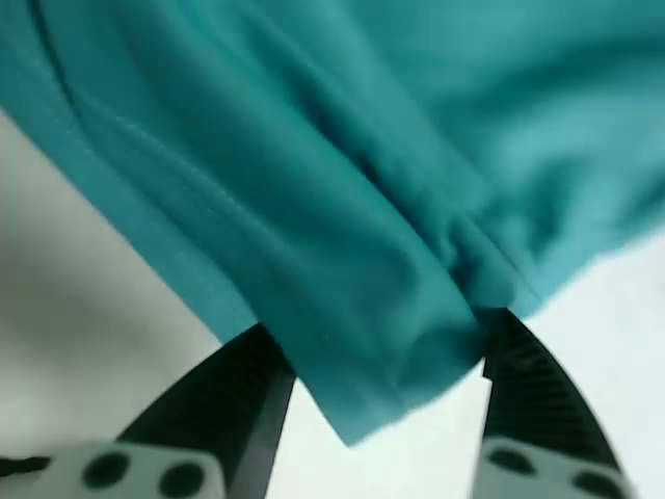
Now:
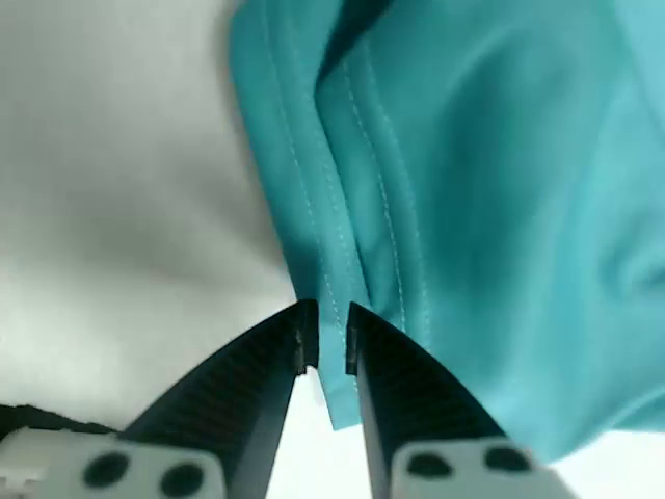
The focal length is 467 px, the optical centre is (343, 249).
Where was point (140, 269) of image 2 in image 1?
[16, 293]
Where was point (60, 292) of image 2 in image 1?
out of view
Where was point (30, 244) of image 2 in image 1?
out of view
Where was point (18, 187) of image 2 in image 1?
out of view
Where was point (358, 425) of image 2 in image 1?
hidden
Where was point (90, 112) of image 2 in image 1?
out of view
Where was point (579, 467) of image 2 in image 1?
hidden
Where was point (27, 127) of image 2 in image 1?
out of view
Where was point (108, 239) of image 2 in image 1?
out of view
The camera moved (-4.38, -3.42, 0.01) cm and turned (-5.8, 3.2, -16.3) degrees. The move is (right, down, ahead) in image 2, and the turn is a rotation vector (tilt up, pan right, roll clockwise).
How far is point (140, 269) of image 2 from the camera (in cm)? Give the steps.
Same point in image 1: (16, 293)
Lens distortion: small
Corrected for the turn = (16, 293) rotated by (5.8, -3.2, 16.3) degrees = (-19, 145)
Parallax in x = -19 - 140 = -159 px
Pixels from centre = -19 - 343 = -362 px
Depth = (focal length · move right - pixels from centre · move ahead) / parallax = (467 · (-4.38) - (-362) · 0.01) / (-159) = (-2045.46 - (-3.62)) / (-159) = -2041.84 / (-159) = 12.8 cm
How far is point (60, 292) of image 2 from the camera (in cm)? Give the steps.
Same point in image 1: out of view, so can't triangulate
Depth ≈ 13.3 cm
